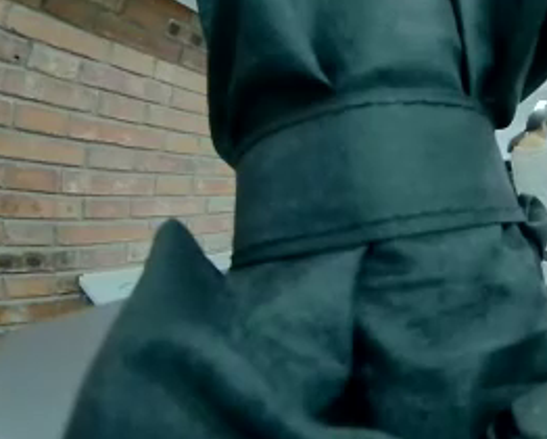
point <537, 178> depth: 163 cm
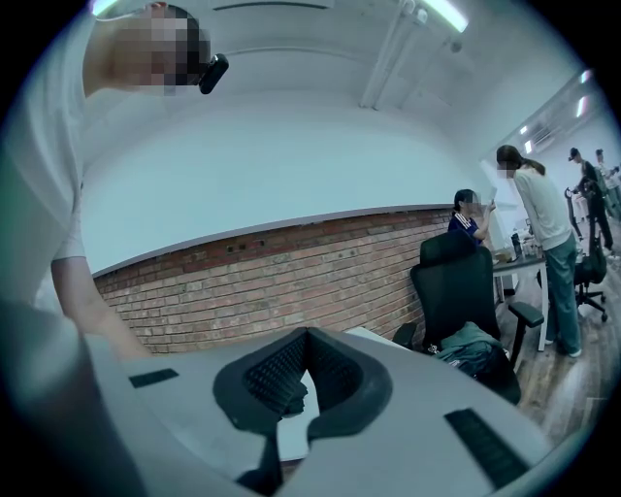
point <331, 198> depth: 79 cm
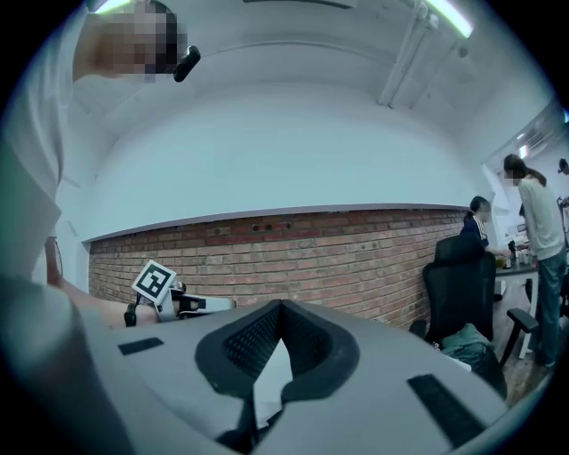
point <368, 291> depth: 66 cm
